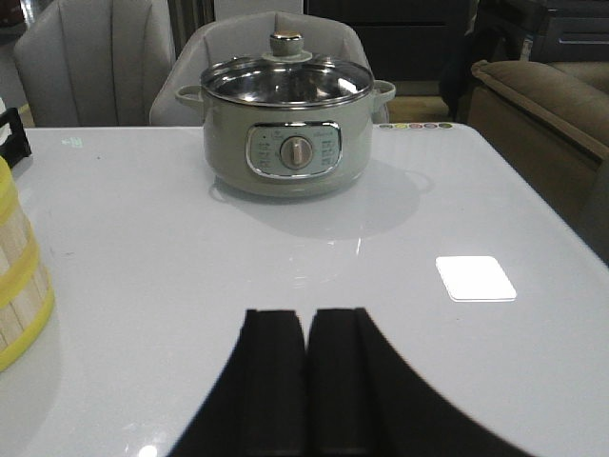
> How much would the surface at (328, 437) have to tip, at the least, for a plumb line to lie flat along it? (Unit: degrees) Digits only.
73
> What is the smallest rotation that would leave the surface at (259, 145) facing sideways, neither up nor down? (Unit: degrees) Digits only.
6
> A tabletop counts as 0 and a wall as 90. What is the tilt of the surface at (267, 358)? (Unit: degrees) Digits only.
16
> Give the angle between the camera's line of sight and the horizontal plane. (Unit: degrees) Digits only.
33
